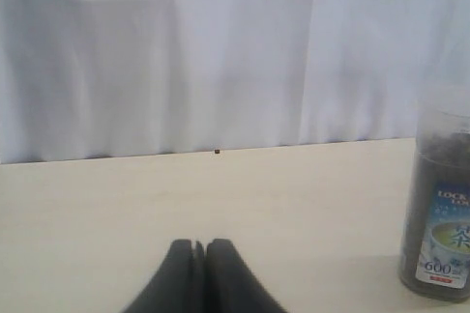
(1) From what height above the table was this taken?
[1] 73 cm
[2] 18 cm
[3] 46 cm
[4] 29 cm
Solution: [4]
